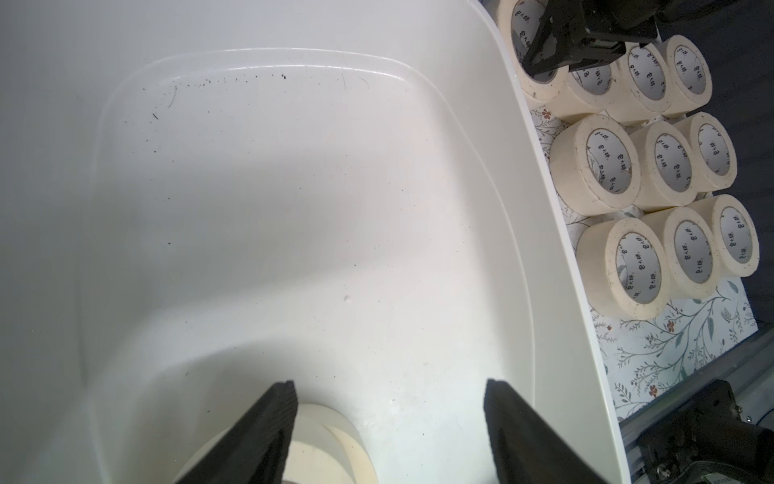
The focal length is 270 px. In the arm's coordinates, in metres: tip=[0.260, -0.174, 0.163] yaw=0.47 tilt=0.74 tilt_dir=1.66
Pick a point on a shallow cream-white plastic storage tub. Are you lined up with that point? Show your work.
Shallow cream-white plastic storage tub: at (280, 205)
Where the gripper would land, going straight down: (330, 341)
Error right in the image: about -0.048 m
Error up in the image: about 0.107 m
Image right, in the arm's axes = (cos(yaw), sin(yaw)) = (cos(0.47), sin(0.47)) = (0.892, 0.453)
Image up, in the arm's axes = (-sin(yaw), cos(yaw)) = (-0.453, 0.892)
Move = error right * image right + error up * image up = -0.048 * (0.892, 0.453) + 0.107 * (-0.453, 0.892) = (-0.091, 0.074) m
New position = tip + move = (0.260, -0.174) + (-0.091, 0.074) = (0.169, -0.100) m
Distance to move = sqrt((-0.091)^2 + 0.074^2) = 0.117 m
Lined up (within 0.02 m)? 0.117 >= 0.02, so no
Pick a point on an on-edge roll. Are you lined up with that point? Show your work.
On-edge roll: at (619, 254)
Where the gripper would land, going straight down: (330, 341)
Error right in the image: about 0.341 m
Error up in the image: about 0.084 m
Image right, in the arm's axes = (cos(yaw), sin(yaw)) = (cos(0.47), sin(0.47)) = (0.892, 0.453)
Image up, in the arm's axes = (-sin(yaw), cos(yaw)) = (-0.453, 0.892)
Move = error right * image right + error up * image up = 0.341 * (0.892, 0.453) + 0.084 * (-0.453, 0.892) = (0.266, 0.229) m
New position = tip + move = (0.260, -0.174) + (0.266, 0.229) = (0.526, 0.055) m
Distance to move = sqrt(0.266^2 + 0.229^2) = 0.351 m
Lined up (within 0.02 m)? 0.351 >= 0.02, so no
